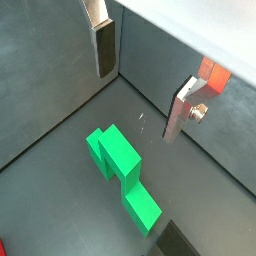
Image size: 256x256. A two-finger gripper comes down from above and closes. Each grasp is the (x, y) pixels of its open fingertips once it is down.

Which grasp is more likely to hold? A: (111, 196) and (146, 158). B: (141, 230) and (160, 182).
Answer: A

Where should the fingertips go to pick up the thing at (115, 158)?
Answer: [[89, 165], [141, 150]]

